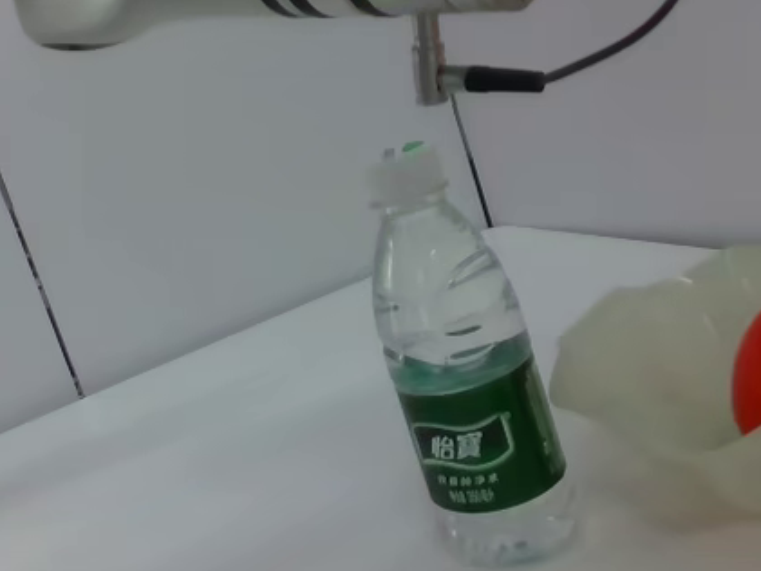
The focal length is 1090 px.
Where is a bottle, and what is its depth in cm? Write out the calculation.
Location: (452, 329)
Edge pixels: (396, 156), (524, 561)
Span in the image = sqrt((524 - 396)^2 + (561 - 156)^2) = 425 px
Real span ≈ 17.5 cm
Distance from the camera = focal length * real span / span in the image = 1090 * 17.5 / 425 = 44.9 cm
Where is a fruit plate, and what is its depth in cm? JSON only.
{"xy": [646, 360], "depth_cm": 53.1}
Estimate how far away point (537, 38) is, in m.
0.85
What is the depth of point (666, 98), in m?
0.76
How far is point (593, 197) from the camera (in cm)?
86.6
